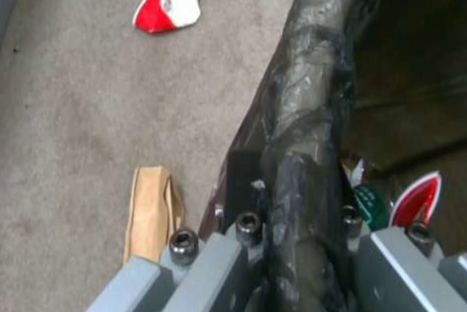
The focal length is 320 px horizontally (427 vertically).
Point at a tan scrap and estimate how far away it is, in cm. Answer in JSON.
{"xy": [150, 211], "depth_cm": 47.0}
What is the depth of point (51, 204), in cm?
51.6
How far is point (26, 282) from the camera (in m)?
0.468
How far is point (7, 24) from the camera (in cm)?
67.9
